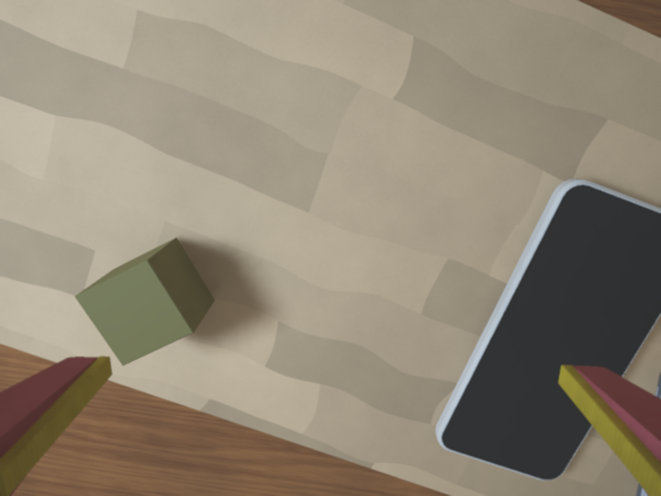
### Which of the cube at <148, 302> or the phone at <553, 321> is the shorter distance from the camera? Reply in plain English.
The cube, I think.

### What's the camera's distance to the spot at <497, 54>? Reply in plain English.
I'd say 8.1 inches.

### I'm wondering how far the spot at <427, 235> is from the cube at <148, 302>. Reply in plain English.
approx 5.2 inches

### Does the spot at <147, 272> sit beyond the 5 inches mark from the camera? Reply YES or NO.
YES

